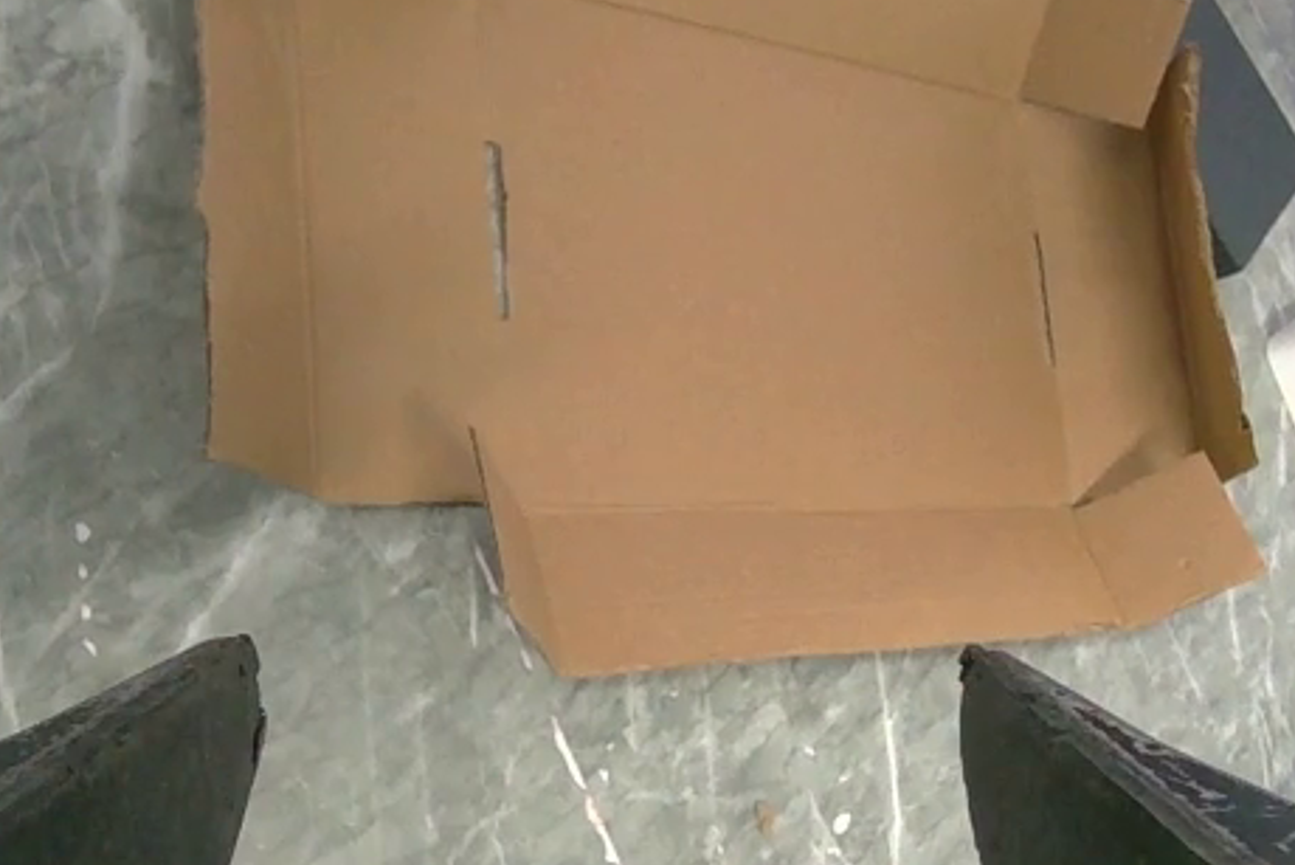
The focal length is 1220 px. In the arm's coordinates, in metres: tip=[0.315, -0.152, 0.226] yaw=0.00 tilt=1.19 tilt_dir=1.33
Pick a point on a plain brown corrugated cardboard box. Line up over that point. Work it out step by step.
Plain brown corrugated cardboard box: at (702, 195)
Where the gripper would land: (228, 745)
Error right in the image ≈ 0.146 m
Error up in the image ≈ 0.200 m
Image right, in the arm's axes = (cos(yaw), sin(yaw)) = (cos(0.00), sin(0.00)) = (1.000, 0.000)
Image up, in the arm's axes = (-sin(yaw), cos(yaw)) = (0.000, 1.000)
Move = error right * image right + error up * image up = 0.146 * (1.000, 0.000) + 0.200 * (0.000, 1.000) = (0.146, 0.200) m
Goal = tip + move = (0.315, -0.152) + (0.146, 0.200) = (0.461, 0.048) m
Length of the move = sqrt(0.146^2 + 0.200^2) = 0.248 m
Lined up before the move (within 0.02 m)? 0.248 >= 0.02, so no
